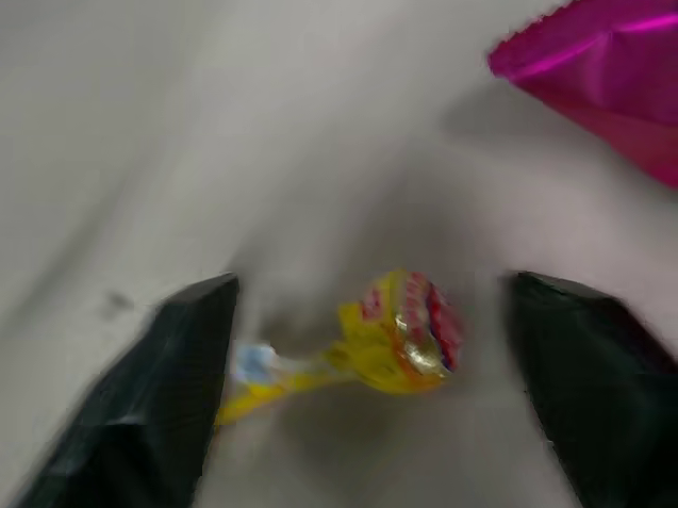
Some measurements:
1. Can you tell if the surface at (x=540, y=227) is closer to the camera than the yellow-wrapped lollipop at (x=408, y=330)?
no
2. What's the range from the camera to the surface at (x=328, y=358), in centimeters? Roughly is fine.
8 cm
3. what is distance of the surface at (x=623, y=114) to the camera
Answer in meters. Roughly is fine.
0.08 m
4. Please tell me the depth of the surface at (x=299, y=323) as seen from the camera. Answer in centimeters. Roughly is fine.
10 cm
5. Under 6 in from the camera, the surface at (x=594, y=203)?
yes
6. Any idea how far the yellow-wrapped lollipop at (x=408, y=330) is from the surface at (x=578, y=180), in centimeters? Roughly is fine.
6 cm
